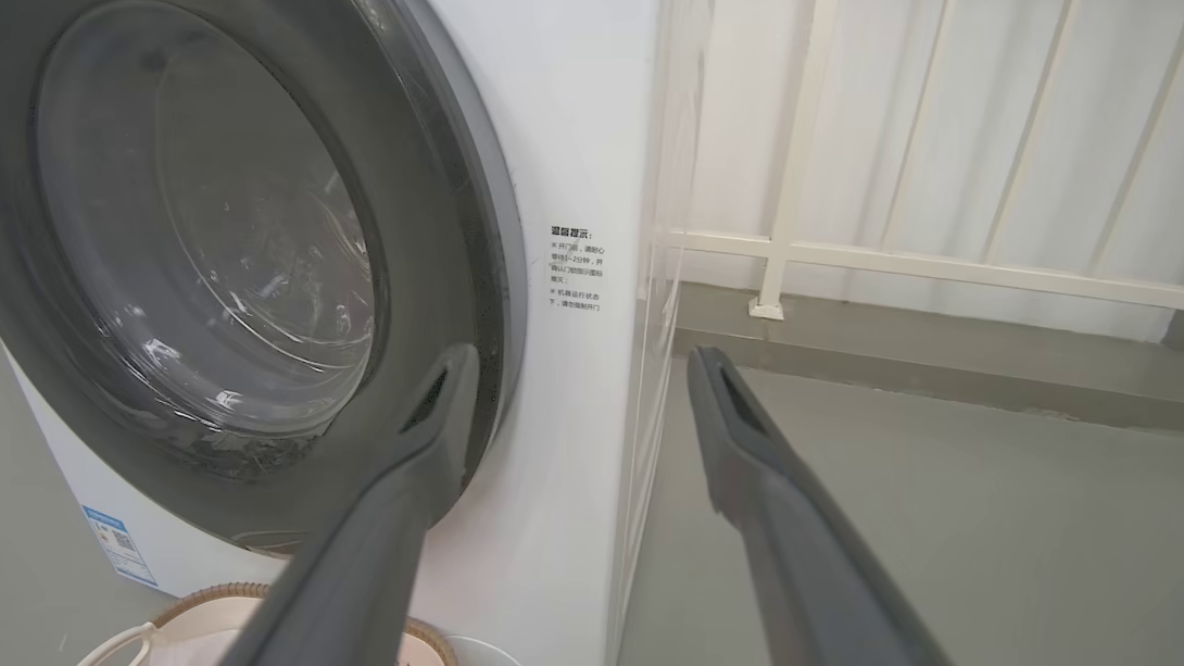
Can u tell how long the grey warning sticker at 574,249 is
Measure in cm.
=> About 4.9 cm, I think.
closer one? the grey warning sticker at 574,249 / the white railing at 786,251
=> The grey warning sticker is closer.
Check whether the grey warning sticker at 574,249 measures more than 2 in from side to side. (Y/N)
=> N
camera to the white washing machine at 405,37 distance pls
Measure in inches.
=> About 9.5 in from the camera.
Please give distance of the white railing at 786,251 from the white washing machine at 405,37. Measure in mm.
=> Close to 1091 mm.
